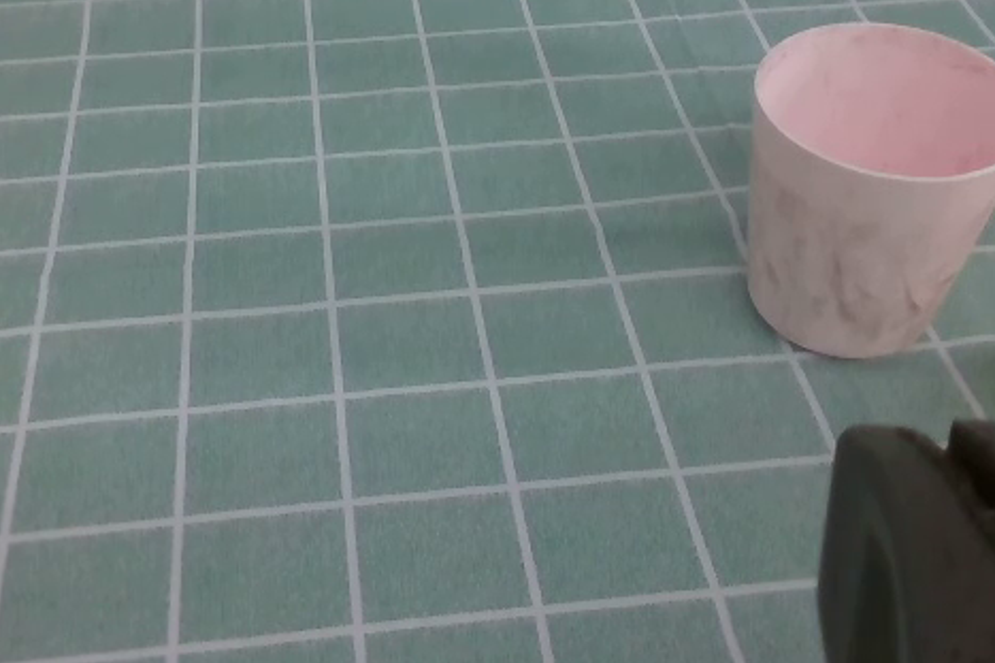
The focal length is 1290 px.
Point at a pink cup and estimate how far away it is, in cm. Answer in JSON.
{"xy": [883, 188], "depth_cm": 36.9}
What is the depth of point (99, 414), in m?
0.403
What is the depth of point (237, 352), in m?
0.424
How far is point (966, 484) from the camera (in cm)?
10.0
